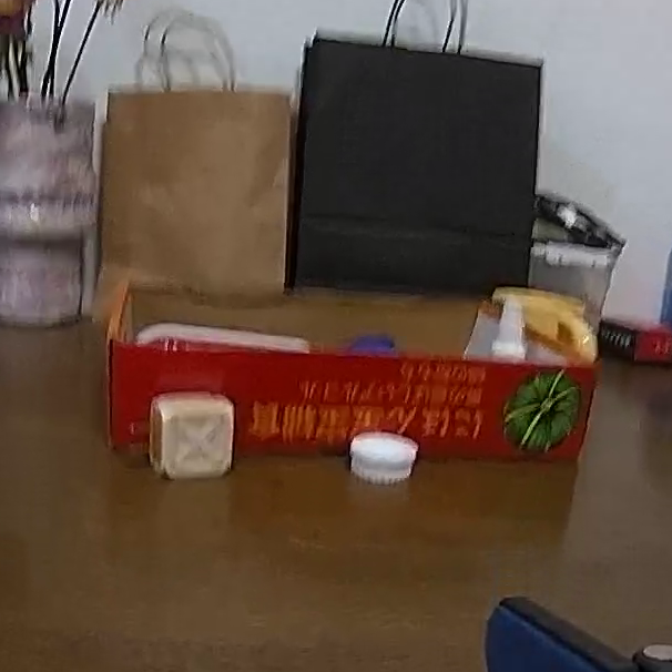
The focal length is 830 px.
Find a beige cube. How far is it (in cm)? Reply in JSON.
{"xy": [189, 425], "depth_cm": 47.0}
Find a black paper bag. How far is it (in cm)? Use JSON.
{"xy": [417, 144], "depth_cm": 81.2}
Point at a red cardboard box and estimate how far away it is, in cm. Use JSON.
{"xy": [460, 405], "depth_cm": 52.2}
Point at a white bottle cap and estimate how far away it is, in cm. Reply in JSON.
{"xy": [380, 455], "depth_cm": 49.1}
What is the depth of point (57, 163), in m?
0.81
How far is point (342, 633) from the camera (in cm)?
33.0
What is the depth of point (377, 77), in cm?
79.7
